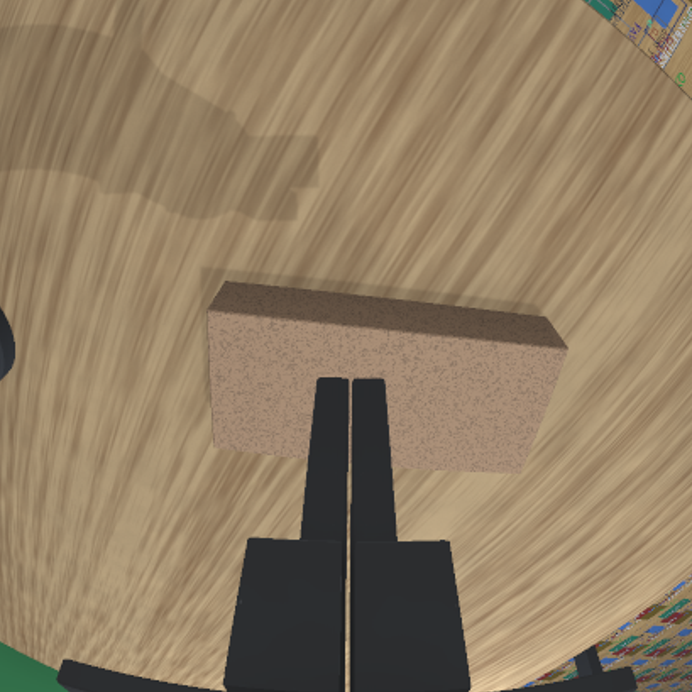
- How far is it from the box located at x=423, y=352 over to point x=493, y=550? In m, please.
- 0.262 metres
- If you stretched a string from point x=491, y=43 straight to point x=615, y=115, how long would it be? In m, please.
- 0.085 metres
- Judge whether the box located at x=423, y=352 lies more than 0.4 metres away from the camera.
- no
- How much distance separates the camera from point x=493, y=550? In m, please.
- 0.422 metres
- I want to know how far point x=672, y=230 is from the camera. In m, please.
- 0.266 metres
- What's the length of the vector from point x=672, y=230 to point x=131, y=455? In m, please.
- 0.438 metres
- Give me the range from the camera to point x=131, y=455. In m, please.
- 0.374 metres
